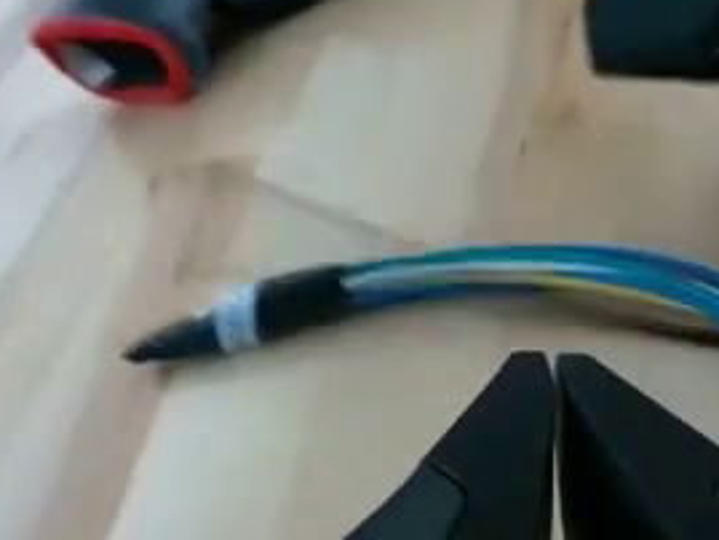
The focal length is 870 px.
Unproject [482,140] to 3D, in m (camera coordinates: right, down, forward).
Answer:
(0.039, -0.040, 0.265)

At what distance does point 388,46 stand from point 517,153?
0.306ft

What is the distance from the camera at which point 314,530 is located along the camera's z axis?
198mm

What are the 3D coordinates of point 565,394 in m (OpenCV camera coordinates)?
(0.022, 0.013, 0.090)

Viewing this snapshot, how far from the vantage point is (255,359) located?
24.3cm

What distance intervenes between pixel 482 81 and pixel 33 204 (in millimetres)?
183

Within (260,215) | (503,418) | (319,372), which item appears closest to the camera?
(503,418)

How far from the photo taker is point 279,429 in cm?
22.3

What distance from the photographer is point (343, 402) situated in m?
0.22

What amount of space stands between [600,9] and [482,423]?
4.93 inches

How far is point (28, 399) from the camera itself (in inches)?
10.71

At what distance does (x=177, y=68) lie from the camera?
0.35m

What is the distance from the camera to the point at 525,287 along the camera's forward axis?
0.706 feet

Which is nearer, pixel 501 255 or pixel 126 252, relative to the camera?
pixel 501 255

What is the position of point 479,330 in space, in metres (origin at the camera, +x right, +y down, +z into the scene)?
(0.031, 0.015, 0.216)

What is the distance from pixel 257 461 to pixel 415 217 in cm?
8.2

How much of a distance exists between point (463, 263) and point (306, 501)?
2.70 inches

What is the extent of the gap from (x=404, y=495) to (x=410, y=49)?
26.8 cm

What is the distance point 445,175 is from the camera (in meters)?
0.26

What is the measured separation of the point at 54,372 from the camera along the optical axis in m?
0.28

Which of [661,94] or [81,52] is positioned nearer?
[661,94]

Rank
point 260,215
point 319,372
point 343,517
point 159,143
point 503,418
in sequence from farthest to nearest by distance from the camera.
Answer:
point 159,143 → point 260,215 → point 319,372 → point 343,517 → point 503,418

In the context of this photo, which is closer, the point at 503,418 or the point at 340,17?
the point at 503,418
